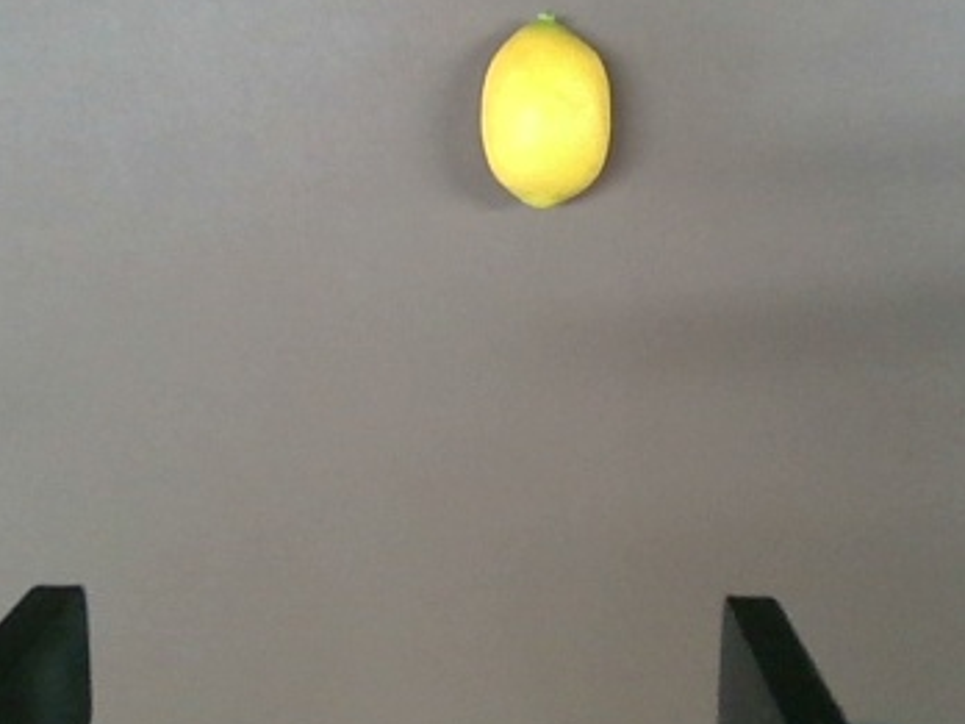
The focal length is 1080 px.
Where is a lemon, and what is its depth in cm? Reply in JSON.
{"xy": [550, 106], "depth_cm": 49.1}
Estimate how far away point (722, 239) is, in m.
0.561
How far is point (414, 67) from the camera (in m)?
0.554
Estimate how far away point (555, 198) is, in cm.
52.2
